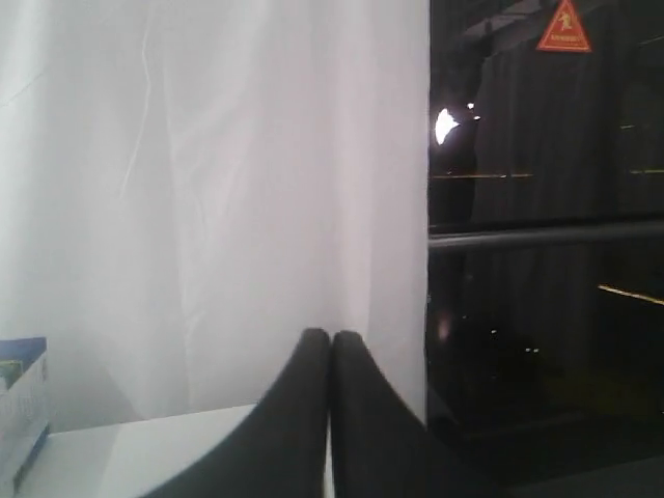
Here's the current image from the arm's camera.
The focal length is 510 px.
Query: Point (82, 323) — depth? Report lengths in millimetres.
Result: about 705 millimetres
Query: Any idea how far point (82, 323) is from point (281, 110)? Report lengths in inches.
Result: about 15.8 inches
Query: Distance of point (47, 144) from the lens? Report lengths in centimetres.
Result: about 66.7 centimetres
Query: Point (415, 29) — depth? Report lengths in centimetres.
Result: about 75.9 centimetres
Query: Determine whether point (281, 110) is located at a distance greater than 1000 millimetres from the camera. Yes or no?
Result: no
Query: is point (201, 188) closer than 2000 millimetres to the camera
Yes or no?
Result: yes
